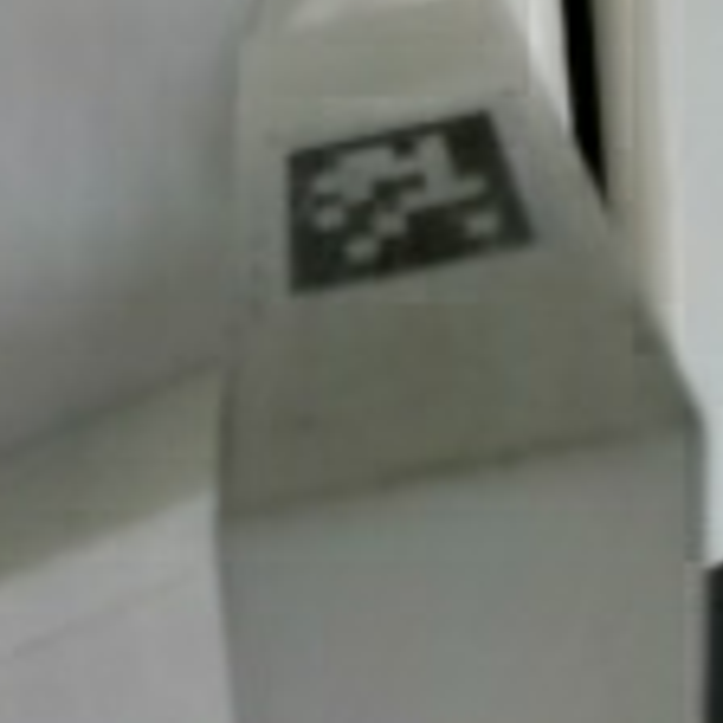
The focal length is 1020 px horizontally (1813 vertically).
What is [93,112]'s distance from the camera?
156 mm

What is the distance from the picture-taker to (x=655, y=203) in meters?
0.14

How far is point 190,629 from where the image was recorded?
0.15m

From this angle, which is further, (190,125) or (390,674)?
(190,125)

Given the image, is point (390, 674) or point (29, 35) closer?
point (390, 674)

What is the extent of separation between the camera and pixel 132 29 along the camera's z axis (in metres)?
0.15

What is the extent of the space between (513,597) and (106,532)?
8.6 centimetres

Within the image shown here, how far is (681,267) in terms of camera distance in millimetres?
141

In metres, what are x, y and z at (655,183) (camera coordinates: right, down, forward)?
(0.039, -0.013, 0.138)

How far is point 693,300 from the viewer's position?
142 mm

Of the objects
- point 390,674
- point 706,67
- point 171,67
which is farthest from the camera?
point 171,67

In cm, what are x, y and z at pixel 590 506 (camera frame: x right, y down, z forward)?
(1.6, 0.6, 7.2)

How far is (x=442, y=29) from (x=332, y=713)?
6.7cm

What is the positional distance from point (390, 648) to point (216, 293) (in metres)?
0.10

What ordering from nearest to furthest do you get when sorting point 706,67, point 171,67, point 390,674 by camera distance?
point 390,674, point 706,67, point 171,67

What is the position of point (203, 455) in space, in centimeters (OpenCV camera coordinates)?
(-2.3, 0.8, 15.0)

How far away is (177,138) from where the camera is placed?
158 mm

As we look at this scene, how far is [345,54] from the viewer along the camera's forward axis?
0.13 m

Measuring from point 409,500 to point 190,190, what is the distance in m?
0.10

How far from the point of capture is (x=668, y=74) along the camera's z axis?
13.5 cm

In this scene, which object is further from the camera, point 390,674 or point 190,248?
point 190,248
